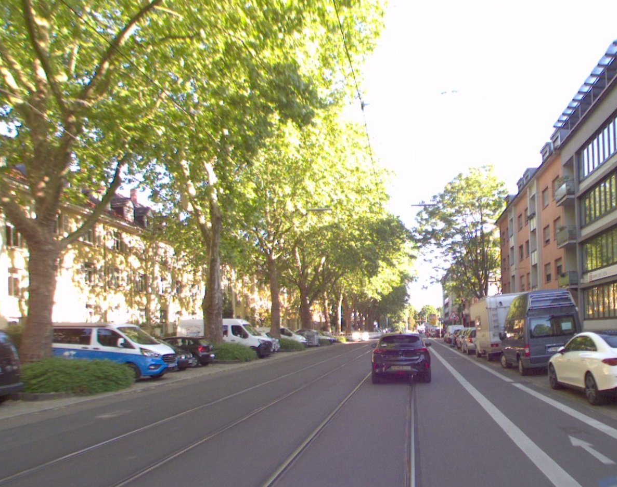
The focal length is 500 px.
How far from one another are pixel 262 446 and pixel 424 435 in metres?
2.21

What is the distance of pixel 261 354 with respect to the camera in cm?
3018

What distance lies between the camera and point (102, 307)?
40.3 metres

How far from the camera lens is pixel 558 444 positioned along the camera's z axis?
18.8ft

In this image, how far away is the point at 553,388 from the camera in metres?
11.5

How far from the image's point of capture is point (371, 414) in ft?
28.1

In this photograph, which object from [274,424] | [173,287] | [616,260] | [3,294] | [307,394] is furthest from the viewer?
[173,287]

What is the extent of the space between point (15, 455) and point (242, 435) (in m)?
2.97

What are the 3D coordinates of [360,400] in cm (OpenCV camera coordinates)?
(112, 330, 1044)

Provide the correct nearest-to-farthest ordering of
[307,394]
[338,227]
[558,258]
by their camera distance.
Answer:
1. [307,394]
2. [558,258]
3. [338,227]

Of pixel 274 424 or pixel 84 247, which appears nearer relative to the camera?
pixel 274 424

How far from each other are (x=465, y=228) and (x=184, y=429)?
46.2 m

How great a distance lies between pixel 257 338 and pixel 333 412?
21.6 meters

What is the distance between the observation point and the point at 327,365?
71.6ft

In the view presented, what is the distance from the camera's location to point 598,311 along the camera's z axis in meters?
26.6

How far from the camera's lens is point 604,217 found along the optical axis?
84.6 feet

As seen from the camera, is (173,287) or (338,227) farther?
(173,287)

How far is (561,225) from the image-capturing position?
31.0m

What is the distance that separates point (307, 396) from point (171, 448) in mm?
4960

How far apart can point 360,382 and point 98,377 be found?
7.49 meters

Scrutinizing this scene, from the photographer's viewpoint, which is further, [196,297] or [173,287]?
[196,297]

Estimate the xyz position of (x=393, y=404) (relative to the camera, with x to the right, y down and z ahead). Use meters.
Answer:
(1.68, 3.14, 9.57)

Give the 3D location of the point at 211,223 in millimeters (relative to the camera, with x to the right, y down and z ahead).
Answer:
(-4514, -816, 26671)
